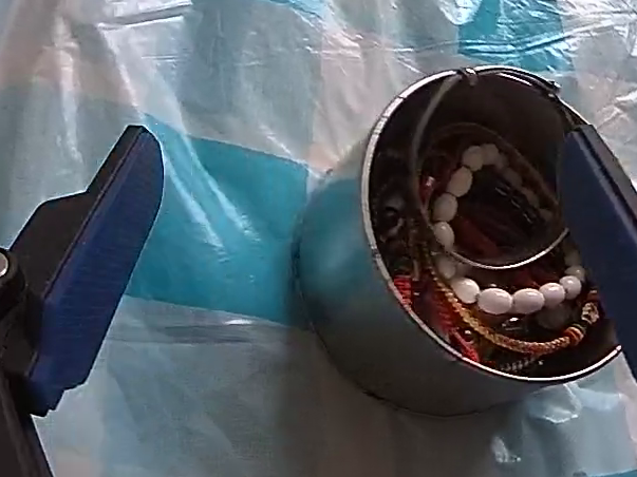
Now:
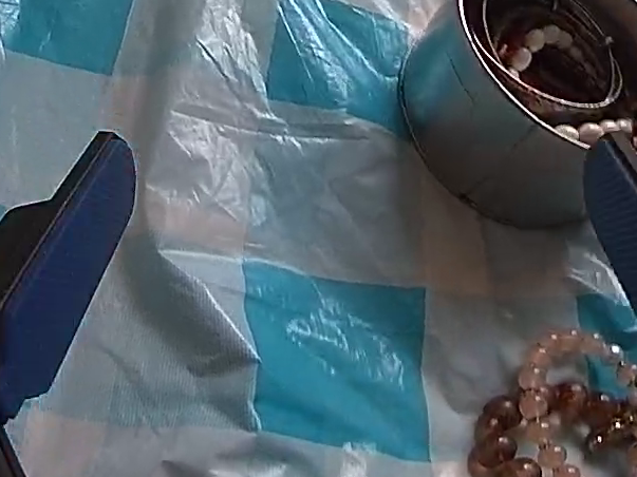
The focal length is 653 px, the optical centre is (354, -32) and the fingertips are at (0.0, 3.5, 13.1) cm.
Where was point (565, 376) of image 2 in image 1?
out of view
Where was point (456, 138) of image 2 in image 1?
[366, 324]
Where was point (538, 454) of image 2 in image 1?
out of view
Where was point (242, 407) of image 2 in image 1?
out of view
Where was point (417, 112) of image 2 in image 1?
[317, 289]
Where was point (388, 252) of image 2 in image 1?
out of view
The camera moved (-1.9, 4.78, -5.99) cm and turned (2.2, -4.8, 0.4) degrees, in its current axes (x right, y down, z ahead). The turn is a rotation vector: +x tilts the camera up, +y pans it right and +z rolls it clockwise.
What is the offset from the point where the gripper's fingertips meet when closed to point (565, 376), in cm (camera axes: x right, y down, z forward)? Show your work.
In image 1: out of view, so can't triangulate
Estimated depth ≈ 16.5 cm
Right of the camera ≈ 6.5 cm
Down from the camera ≈ 12.6 cm
Offset = (right, down, depth) - fingertips = (6.5, 12.6, 16.5) - (0.0, 3.5, 13.1) = (6.5, 9.1, 3.4) cm
Between the fingers? no
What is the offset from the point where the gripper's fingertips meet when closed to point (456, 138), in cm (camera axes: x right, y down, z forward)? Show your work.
In image 1: (366, 324)
Lens distortion: too large to triangulate
Estimated depth ≈ 20.4 cm
Right of the camera ≈ 3.3 cm
Down from the camera ≈ 5.5 cm
Offset = (right, down, depth) - fingertips = (3.3, 5.5, 20.4) - (0.0, 3.5, 13.1) = (3.3, 2.0, 7.3) cm
Between the fingers? no
